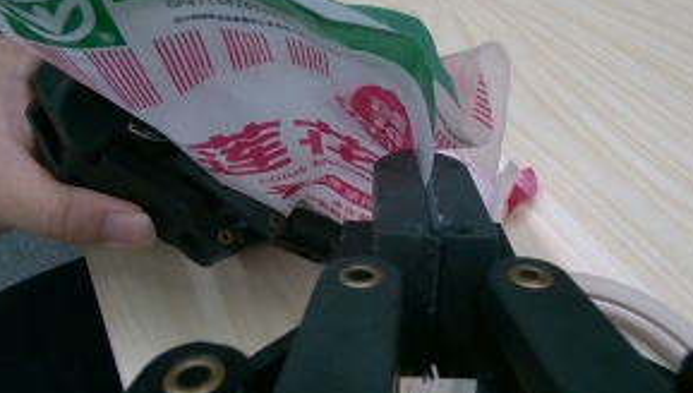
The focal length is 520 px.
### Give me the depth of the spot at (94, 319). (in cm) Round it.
35 cm

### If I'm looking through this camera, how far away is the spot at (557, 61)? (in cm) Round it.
31 cm

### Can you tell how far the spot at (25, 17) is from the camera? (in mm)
112 mm

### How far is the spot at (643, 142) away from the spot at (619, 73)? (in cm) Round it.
5 cm

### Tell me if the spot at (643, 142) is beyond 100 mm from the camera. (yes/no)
yes

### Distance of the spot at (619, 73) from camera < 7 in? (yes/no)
no

